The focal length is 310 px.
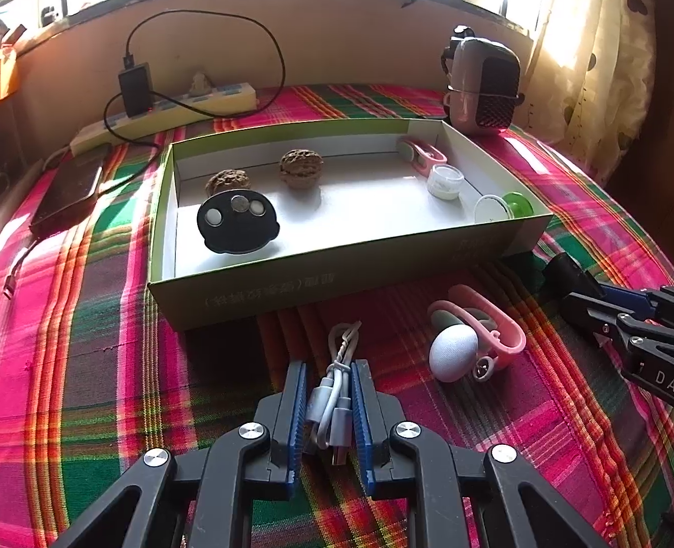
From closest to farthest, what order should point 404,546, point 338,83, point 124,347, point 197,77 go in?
point 404,546 → point 124,347 → point 197,77 → point 338,83

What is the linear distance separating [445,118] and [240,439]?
1.391 feet

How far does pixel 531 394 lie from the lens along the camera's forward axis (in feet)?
0.412

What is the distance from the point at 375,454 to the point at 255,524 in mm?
64

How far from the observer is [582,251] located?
21.0cm

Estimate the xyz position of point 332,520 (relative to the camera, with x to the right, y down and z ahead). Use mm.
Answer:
(-1, 89, 88)

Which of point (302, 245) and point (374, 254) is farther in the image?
point (302, 245)

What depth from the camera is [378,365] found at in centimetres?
13.4

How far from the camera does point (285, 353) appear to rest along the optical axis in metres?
0.134

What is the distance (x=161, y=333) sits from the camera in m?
0.135

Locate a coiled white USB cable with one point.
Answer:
(333, 397)

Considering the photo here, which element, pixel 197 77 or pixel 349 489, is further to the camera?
pixel 197 77

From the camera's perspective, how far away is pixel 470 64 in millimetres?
278

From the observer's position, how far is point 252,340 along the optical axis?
138mm

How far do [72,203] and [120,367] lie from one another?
0.169m

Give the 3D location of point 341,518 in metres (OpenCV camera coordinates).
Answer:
(0.002, 0.089, 0.089)

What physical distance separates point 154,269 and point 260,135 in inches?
5.75

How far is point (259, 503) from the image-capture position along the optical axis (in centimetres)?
9.0

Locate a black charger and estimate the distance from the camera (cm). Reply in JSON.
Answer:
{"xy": [135, 90], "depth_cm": 28.1}
